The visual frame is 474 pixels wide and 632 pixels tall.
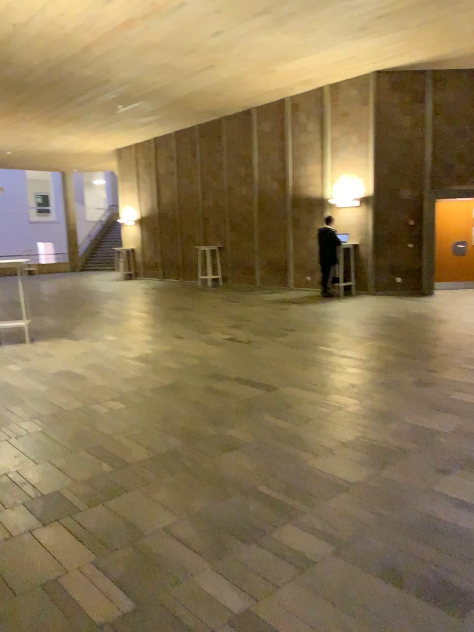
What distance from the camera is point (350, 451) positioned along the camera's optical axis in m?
3.45

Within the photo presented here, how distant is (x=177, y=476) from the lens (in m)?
3.16

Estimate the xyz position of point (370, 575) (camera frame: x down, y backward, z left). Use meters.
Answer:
(1.10, -2.18, -0.56)

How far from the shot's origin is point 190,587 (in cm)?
214

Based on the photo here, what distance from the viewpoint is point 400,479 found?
3.06 meters

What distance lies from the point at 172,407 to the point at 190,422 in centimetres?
43

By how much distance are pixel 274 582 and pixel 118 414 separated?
2.47 metres

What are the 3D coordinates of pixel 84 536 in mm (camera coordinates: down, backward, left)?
(1106, -2566, 742)

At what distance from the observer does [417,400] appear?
445cm

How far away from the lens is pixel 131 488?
3035 millimetres

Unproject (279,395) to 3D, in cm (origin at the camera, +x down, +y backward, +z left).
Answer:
(77, -473, -39)

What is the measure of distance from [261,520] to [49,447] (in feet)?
5.86

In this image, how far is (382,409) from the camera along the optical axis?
423 centimetres

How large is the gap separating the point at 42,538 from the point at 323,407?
2.46 m

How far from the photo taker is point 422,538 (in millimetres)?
2461

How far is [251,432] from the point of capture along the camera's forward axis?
383 cm

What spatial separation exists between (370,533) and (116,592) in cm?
119
